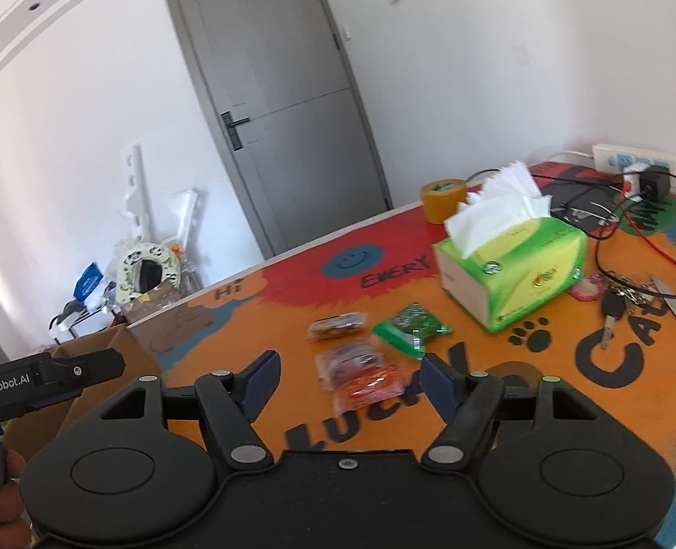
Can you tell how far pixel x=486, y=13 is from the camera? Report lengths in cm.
59.2 centimetres
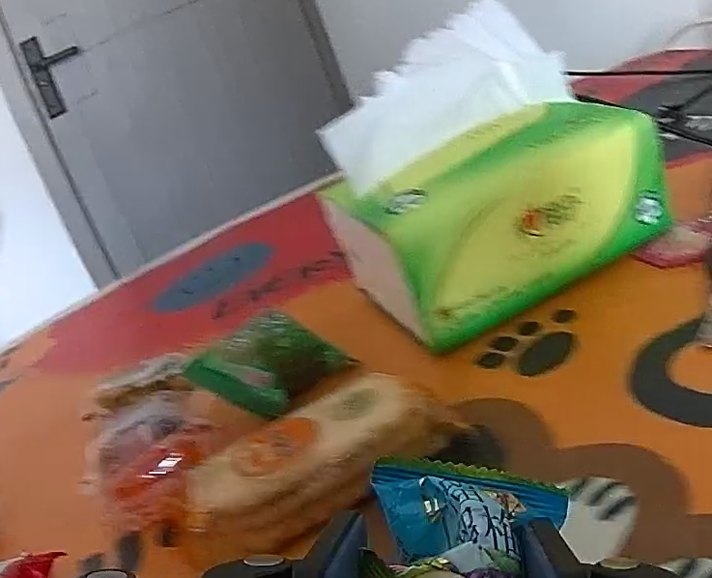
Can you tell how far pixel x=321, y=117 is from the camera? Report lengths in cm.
202.9 centimetres
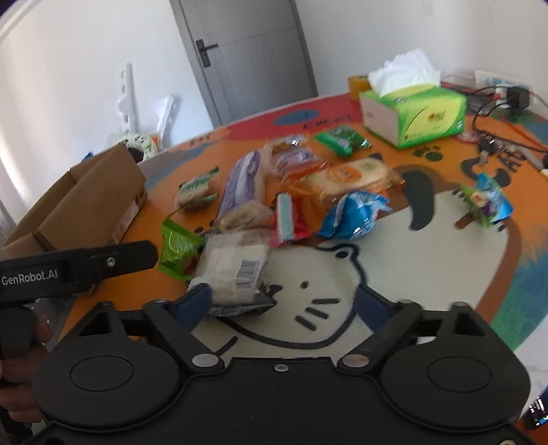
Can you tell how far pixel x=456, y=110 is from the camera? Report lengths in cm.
26.0 centimetres
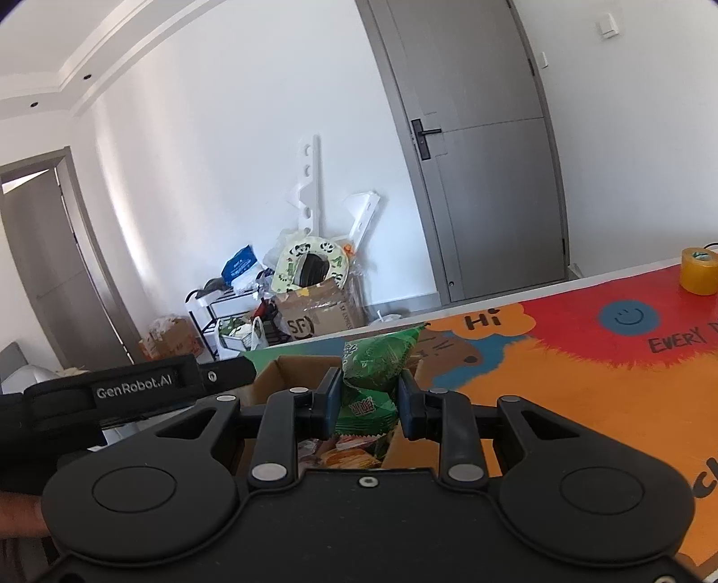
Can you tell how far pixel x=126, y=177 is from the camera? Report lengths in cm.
187.6 centimetres
